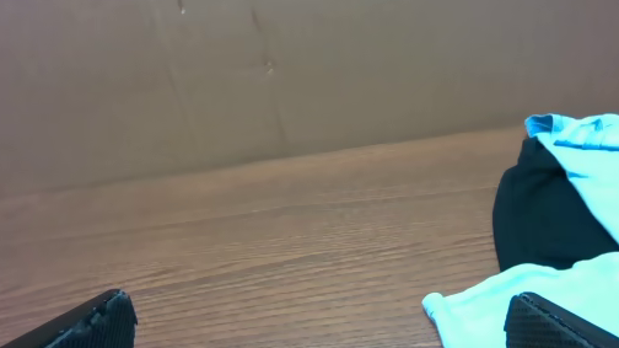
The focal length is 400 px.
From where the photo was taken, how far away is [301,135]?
0.644 metres

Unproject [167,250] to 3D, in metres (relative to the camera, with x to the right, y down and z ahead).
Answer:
(-0.166, 0.089, 0.472)

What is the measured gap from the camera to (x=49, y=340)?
6.9 centimetres

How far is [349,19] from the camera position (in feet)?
1.839

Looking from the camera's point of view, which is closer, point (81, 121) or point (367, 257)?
point (367, 257)

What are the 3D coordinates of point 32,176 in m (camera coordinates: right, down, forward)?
(-0.482, 0.004, 0.701)

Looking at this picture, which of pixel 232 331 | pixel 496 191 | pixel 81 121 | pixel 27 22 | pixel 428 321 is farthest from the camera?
pixel 81 121

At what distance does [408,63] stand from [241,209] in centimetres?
32.2

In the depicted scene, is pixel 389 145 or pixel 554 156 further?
pixel 389 145

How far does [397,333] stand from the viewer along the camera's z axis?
1.007 ft

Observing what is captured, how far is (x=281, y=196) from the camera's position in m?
0.537

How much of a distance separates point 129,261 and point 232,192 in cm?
16.3

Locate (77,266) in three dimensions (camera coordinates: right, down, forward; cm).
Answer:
(-27.3, 10.9, 47.6)

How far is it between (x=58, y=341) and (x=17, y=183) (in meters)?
0.795

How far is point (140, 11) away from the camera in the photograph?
56.6 cm

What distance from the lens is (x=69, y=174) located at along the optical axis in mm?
696

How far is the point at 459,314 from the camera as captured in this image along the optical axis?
30.7 cm

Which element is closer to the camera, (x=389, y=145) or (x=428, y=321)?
(x=428, y=321)

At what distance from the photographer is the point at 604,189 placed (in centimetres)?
39.1

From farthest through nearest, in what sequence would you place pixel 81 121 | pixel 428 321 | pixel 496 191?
pixel 81 121 > pixel 496 191 > pixel 428 321

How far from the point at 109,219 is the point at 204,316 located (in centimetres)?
28.5

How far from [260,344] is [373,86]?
0.413 m

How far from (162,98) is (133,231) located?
216 mm
